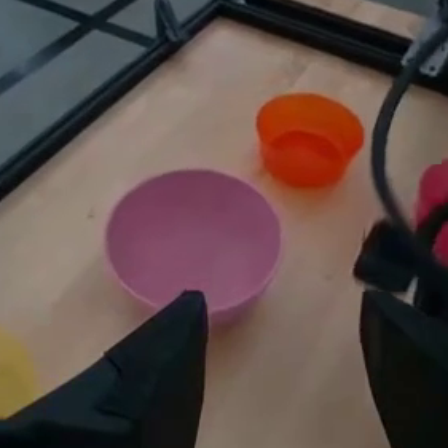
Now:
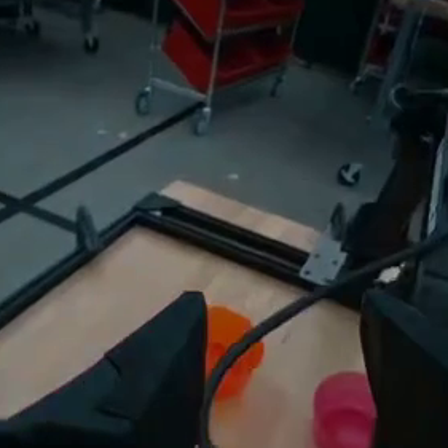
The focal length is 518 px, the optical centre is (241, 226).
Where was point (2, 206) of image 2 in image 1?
[76, 24]
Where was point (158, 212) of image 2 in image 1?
[242, 0]
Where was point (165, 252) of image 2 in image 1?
[251, 44]
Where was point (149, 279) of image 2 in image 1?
[236, 72]
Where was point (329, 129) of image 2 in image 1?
out of view
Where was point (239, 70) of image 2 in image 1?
out of view
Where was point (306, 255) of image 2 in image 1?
[409, 42]
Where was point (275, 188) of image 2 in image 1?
out of view
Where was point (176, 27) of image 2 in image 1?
out of view
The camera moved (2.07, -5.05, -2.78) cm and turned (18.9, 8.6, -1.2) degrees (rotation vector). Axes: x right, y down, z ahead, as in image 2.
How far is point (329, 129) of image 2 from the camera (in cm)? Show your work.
Same point in image 1: out of view, so can't triangulate
Estimated depth ≈ 373.6 cm
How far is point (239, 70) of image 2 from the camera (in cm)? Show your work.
Same point in image 1: out of view, so can't triangulate
Estimated depth ≈ 350.3 cm
